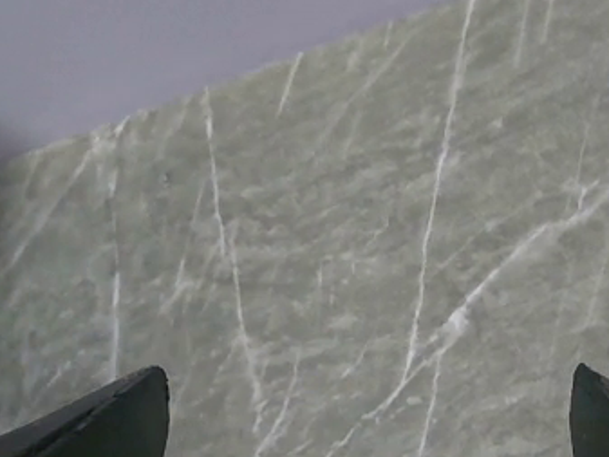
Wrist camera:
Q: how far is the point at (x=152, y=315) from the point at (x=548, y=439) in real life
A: 308 mm
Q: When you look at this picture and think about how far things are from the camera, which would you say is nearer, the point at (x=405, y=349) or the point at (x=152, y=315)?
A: The point at (x=405, y=349)
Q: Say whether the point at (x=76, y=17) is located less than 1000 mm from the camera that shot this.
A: Yes
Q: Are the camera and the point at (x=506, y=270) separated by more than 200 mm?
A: Yes
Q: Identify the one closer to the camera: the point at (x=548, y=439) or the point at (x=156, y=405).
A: The point at (x=156, y=405)
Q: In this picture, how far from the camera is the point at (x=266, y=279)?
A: 509 mm
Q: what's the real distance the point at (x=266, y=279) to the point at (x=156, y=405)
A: 366 mm
